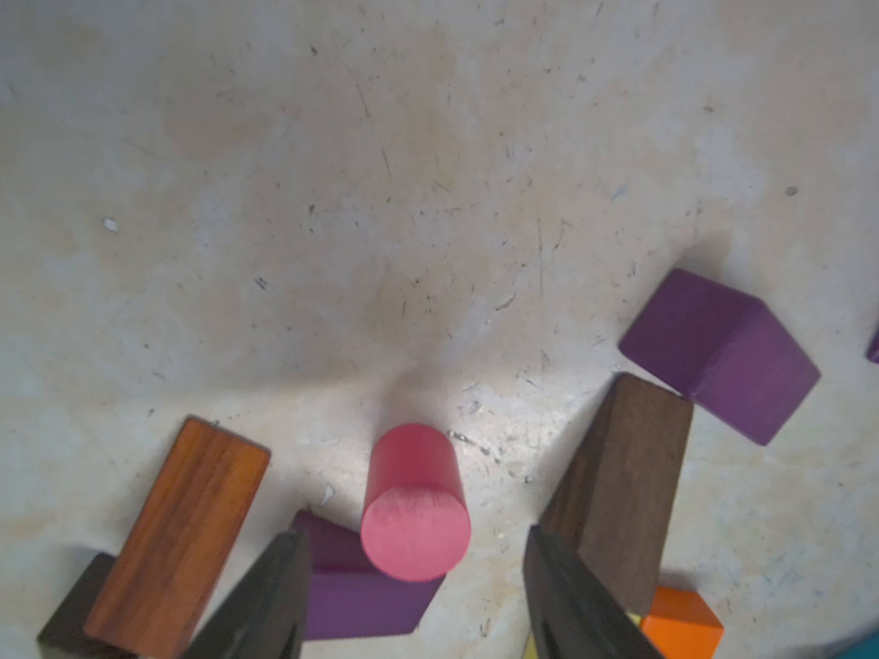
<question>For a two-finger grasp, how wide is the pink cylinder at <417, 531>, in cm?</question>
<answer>2.6 centimetres wide.</answer>
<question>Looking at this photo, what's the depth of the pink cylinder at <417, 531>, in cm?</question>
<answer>The camera is 10.7 centimetres from the pink cylinder at <417, 531>.</answer>
